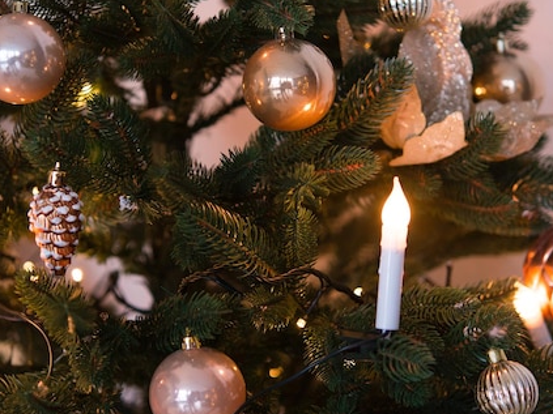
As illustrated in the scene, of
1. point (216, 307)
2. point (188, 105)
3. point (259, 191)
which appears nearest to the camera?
point (216, 307)

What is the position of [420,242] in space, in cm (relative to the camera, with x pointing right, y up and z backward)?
(16, -4, -87)

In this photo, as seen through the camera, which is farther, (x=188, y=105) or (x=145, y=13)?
(x=188, y=105)

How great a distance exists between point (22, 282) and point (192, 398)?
143 mm

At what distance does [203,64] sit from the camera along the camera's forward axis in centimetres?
69

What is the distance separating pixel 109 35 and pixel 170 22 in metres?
0.09

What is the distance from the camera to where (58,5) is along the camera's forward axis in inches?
23.7

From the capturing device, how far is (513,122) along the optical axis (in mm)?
752

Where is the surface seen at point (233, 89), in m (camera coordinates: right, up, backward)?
(-0.06, 0.17, -1.14)

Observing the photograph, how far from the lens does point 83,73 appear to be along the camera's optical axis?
2.03 feet

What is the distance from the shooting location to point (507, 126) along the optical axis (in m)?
0.73

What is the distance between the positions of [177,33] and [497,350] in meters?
0.33

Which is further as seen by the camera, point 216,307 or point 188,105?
point 188,105

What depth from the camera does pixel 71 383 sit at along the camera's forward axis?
0.55 metres

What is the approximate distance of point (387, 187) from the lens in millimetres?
734

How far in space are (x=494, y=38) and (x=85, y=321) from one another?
56cm

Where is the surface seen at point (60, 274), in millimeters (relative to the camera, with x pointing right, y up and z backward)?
(-172, -54, -619)

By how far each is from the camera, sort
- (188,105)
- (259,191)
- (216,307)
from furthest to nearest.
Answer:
(188,105), (259,191), (216,307)

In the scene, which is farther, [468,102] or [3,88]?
[468,102]

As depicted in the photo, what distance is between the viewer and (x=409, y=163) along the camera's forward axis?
2.30ft

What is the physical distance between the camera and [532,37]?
1062 mm

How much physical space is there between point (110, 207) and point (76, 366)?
0.18m

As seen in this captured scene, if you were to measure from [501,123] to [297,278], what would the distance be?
243 mm
